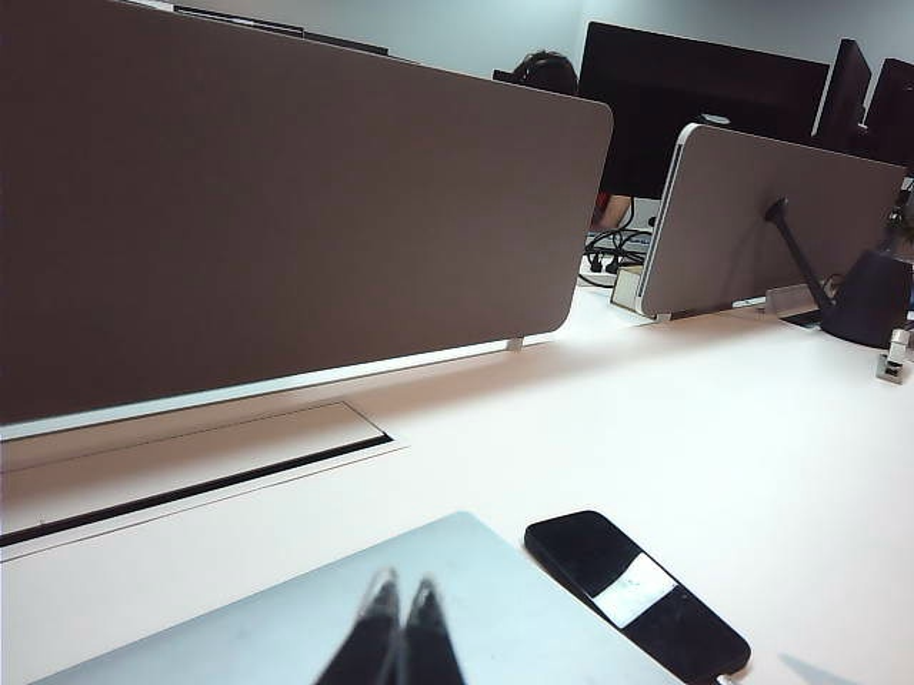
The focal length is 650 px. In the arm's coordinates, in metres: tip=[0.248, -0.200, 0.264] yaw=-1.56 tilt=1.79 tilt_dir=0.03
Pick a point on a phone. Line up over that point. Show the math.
Phone: pixel (581, 550)
Going straight down, the gripper lands: below the image
Gap right in the image ≈ 0.118 m
Gap up in the image ≈ 0.351 m
Image right, in the arm's axes = (cos(yaw), sin(yaw)) = (cos(-1.56), sin(-1.56)) = (0.011, -1.000)
Image up, in the arm's axes = (-sin(yaw), cos(yaw)) = (1.000, 0.011)
Move = gap right × image right + gap up × image up = 0.118 × (0.011, -1.000) + 0.351 × (1.000, 0.011) = (0.352, -0.114) m
New position = tip + move = (0.248, -0.200) + (0.352, -0.114) = (0.600, -0.314) m
Distance to move = √(0.352² + (-0.114)²) = 0.370 m
Lined up before moving (within 0.02 m)? 0.370 ≥ 0.02, so no
